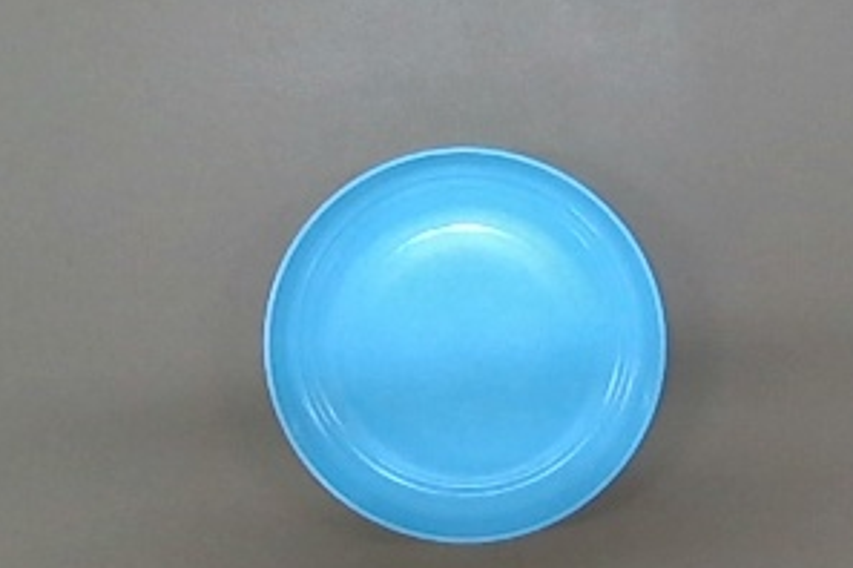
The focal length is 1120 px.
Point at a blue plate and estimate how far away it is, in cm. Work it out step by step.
Location: (469, 348)
Edge pixels: (274, 409), (656, 282)
Size in pixels = √((656 − 274)² + (409 − 282)²) = 403 px
Real size ≈ 19.8 cm
Distance from the camera = focal length × real size / size in pixels = 1120 × 19.8 / 403 = 55.0 cm
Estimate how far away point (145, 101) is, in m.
0.56
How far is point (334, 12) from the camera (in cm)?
55.5
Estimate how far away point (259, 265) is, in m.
0.57
